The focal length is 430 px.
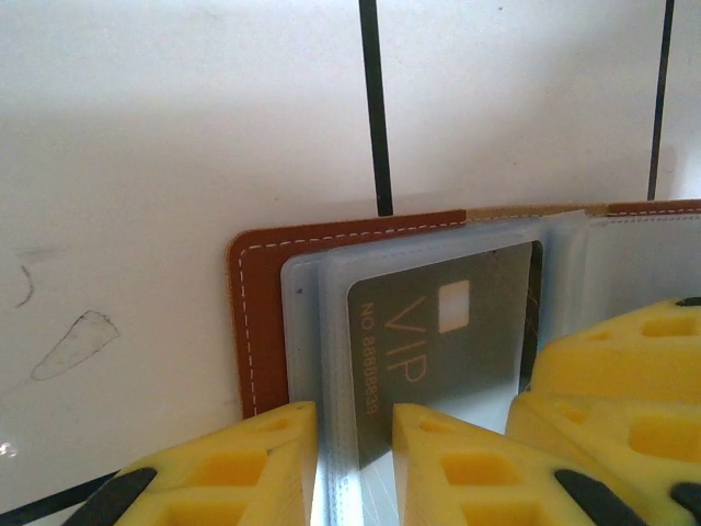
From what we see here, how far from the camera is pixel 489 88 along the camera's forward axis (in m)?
0.103

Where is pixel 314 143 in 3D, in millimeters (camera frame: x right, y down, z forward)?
(-7, -25, 88)

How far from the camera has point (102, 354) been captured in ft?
0.259

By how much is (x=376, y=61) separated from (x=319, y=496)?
3.77 inches

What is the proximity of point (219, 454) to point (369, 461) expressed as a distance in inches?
1.53

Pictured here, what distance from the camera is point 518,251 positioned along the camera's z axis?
0.106 meters

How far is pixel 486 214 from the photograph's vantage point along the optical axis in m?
0.111

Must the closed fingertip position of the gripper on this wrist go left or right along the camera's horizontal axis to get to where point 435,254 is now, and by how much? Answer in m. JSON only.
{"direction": "right", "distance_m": 0.017}

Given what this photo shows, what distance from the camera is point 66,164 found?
70mm

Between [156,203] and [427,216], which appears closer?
[156,203]

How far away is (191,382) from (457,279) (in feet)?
0.199

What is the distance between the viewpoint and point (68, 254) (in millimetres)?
73

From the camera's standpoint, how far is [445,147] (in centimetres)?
10.2

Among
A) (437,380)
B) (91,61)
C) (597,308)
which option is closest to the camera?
(91,61)

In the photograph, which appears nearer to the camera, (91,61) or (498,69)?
(91,61)

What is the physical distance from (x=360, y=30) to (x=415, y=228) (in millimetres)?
43

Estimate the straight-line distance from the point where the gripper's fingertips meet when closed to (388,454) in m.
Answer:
0.012

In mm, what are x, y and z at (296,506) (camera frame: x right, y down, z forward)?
(-8, 38, 67)

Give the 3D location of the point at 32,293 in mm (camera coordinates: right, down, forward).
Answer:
(-53, 5, 72)

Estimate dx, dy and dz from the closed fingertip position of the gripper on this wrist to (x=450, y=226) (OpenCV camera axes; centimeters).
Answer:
(2.3, -4.4, 1.1)

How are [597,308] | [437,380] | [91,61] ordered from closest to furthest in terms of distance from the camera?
1. [91,61]
2. [437,380]
3. [597,308]

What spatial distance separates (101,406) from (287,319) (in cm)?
3.8

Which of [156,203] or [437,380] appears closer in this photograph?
[156,203]

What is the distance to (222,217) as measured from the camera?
83 mm

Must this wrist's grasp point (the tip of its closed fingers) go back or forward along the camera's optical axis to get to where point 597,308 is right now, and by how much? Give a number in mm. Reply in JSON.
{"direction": "forward", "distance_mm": 32}

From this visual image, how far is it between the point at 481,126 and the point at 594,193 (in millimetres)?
48

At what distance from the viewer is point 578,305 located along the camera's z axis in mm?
118
